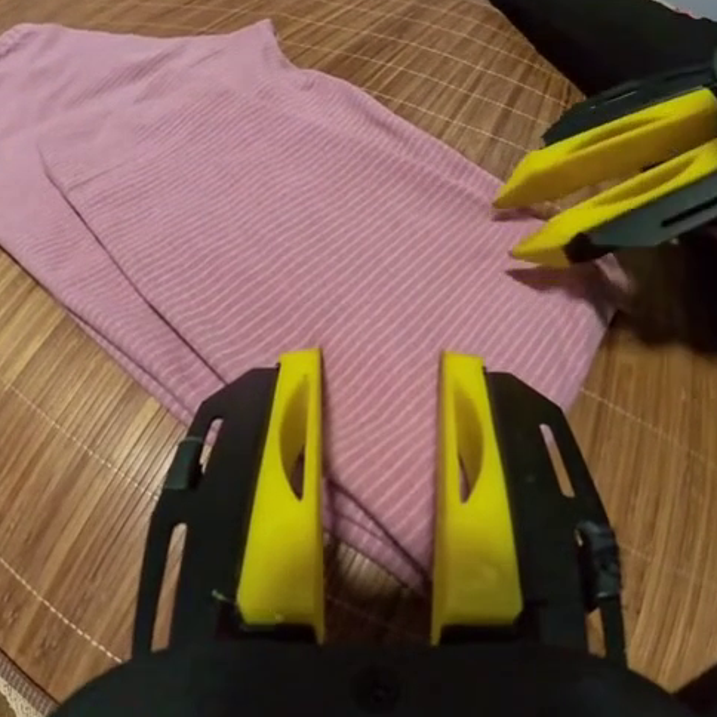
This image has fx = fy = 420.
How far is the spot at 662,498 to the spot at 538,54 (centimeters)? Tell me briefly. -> The distance separating the spot at 662,498 and the spot at 538,54 is roughly 50.2 centimeters.
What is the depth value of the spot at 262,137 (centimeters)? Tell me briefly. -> The distance from the camera to the spot at 262,137 is 24.9 centimeters.
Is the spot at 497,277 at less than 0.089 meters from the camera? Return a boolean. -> False
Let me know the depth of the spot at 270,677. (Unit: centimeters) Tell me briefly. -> From the lens, the spot at 270,677 is about 4.7 centimeters away.
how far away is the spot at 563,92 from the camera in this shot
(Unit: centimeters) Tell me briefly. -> Relative to the camera, the spot at 563,92 sits at a depth of 36.1 centimeters.
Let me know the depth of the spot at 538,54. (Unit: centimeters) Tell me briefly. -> The range from the camera to the spot at 538,54 is 40.2 centimeters.
